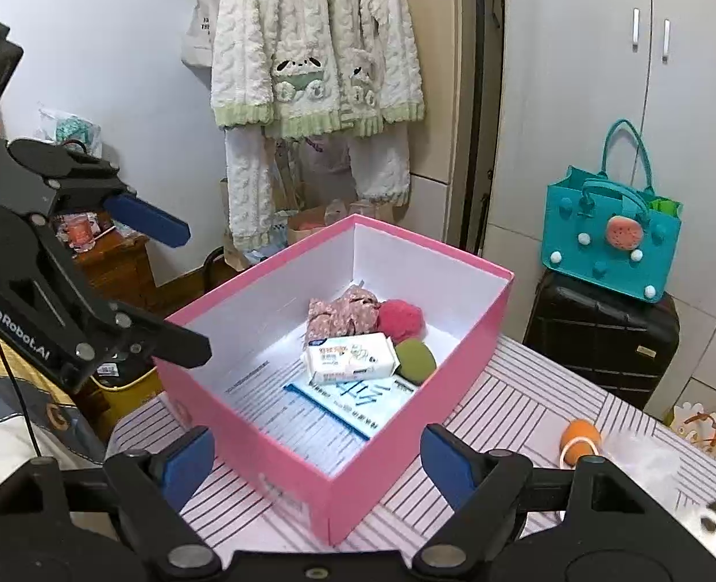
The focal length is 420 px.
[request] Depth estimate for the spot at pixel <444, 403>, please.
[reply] 13.9 inches
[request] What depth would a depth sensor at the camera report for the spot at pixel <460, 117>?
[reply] 46.2 inches
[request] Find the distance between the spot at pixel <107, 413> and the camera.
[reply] 40.9 inches
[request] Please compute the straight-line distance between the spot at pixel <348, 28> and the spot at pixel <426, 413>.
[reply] 38.6 inches
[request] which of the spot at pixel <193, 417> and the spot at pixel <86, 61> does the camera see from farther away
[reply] The spot at pixel <86, 61>
